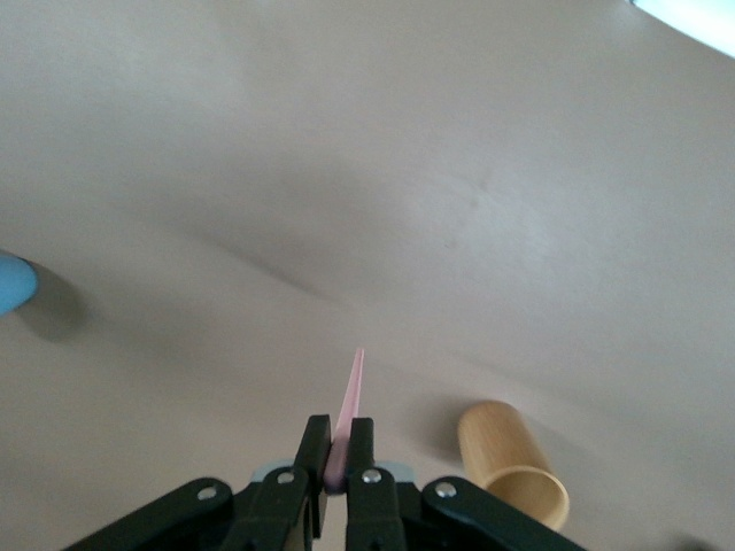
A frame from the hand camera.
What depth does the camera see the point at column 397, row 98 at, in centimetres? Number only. 45.1
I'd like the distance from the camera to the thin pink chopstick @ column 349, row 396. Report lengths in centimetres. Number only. 19.9
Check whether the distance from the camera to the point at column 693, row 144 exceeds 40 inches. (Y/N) N
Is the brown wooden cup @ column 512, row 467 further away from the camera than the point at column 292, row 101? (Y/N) N
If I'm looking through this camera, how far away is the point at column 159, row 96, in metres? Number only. 0.465
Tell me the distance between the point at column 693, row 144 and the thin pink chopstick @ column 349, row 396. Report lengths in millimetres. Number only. 452
